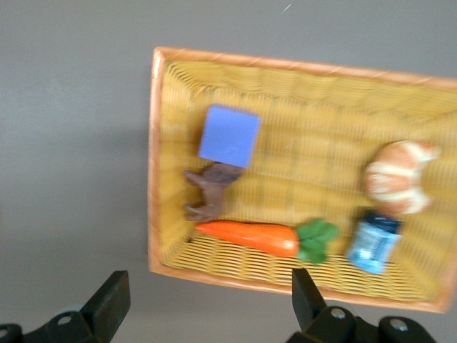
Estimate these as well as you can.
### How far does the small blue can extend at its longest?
0.076 meters

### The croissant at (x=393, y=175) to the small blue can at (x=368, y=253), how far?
0.107 meters

